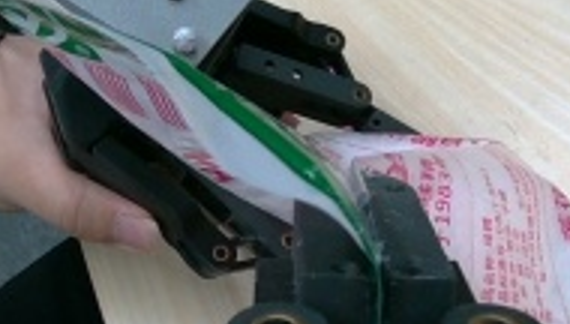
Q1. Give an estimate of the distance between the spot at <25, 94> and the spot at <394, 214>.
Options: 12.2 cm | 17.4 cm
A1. 17.4 cm

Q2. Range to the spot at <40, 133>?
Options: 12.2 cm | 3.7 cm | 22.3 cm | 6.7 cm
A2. 22.3 cm

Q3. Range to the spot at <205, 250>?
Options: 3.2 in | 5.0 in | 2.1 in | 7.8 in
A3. 7.8 in

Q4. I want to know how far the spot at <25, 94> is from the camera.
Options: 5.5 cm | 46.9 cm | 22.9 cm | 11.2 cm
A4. 22.9 cm

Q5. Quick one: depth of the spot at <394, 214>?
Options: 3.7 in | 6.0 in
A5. 3.7 in

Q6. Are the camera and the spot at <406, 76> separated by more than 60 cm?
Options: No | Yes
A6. No

